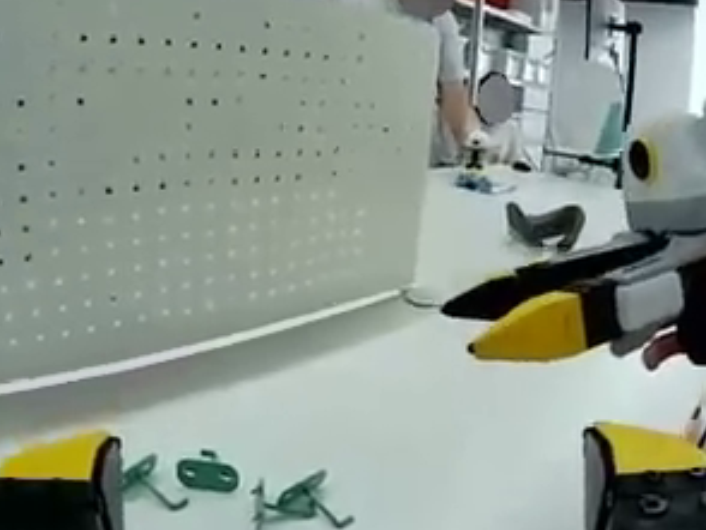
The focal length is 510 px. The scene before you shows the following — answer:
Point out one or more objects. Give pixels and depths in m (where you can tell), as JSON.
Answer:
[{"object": "person", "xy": [452, 56]}, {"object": "perforated mounting plate", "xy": [85, 178], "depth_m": 0.380}, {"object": "white worktop", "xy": [433, 406], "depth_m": 0.460}]

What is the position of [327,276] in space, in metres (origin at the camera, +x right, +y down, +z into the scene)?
(-0.030, 0.015, 0.611)

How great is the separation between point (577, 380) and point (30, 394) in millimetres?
549

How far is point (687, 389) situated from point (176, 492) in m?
0.528

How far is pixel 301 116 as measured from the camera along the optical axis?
510 millimetres

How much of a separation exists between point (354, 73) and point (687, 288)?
17.35 inches

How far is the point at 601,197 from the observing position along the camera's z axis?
5.306 ft

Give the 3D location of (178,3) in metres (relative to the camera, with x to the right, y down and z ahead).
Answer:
(-0.153, -0.224, 0.381)

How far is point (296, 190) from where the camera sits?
538 millimetres

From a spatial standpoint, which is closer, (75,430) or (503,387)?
(75,430)

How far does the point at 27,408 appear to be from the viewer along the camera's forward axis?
0.367 m

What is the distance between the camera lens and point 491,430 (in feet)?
1.400

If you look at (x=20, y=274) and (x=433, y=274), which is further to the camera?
(x=433, y=274)

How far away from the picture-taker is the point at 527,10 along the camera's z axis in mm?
4441

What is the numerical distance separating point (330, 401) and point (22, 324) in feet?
0.940

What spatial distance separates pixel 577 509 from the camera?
0.327 metres

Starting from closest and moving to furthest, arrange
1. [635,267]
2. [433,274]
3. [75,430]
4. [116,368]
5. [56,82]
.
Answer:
1. [635,267]
2. [56,82]
3. [75,430]
4. [116,368]
5. [433,274]

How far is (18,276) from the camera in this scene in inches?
14.32
